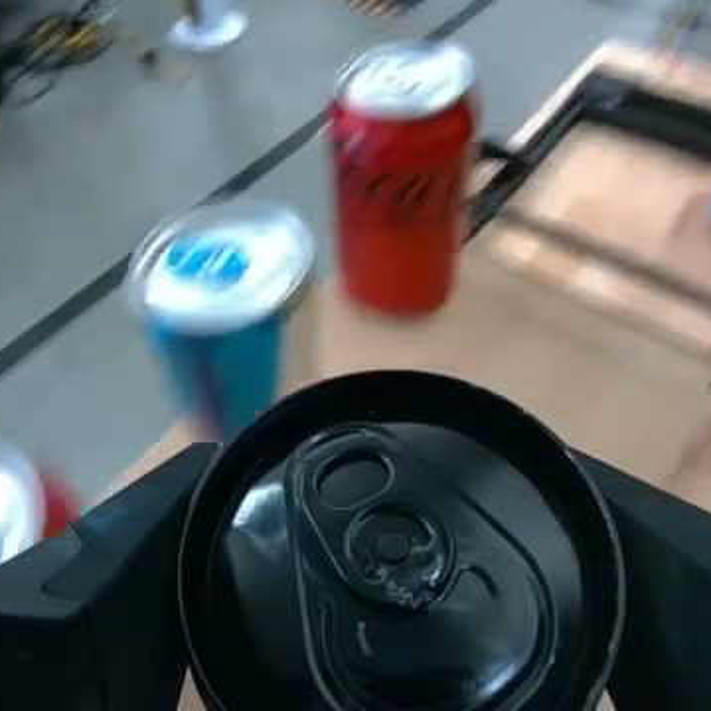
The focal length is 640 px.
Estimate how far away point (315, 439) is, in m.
0.092
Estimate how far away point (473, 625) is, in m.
0.077
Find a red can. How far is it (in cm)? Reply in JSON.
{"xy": [403, 109], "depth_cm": 24.7}
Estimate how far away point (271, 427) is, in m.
0.092
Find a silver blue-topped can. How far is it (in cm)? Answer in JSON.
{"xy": [224, 257], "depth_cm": 18.5}
